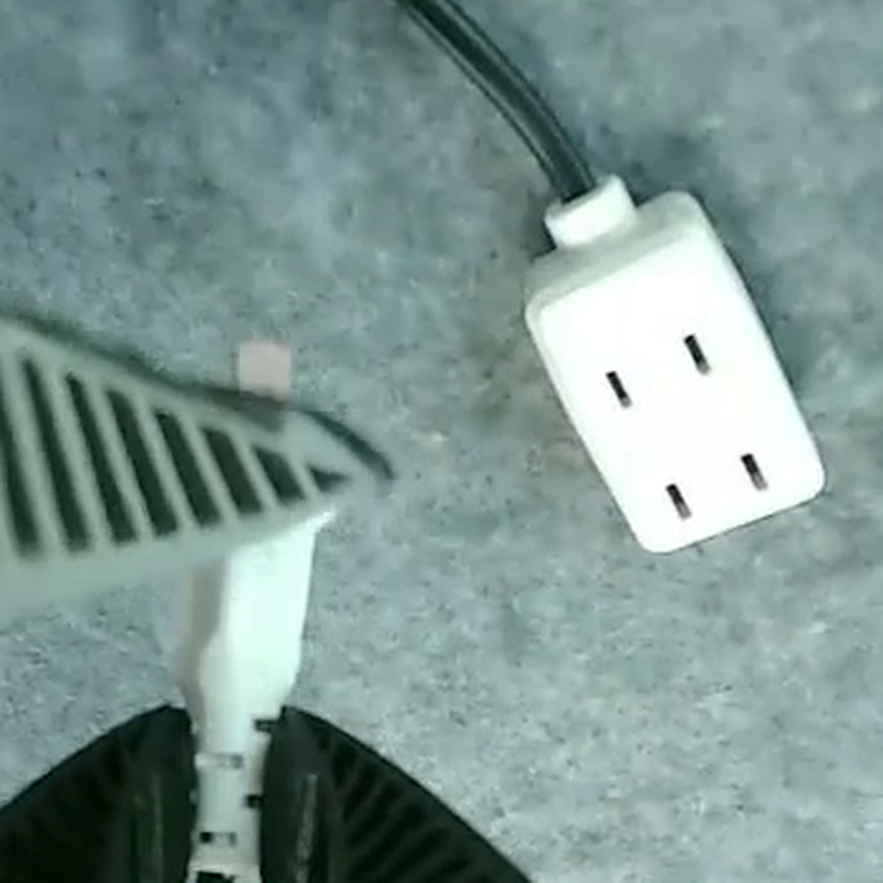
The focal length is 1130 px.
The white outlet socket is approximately 29 mm in width.
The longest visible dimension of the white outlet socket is 55 mm.
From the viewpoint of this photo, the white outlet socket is 169 mm away.
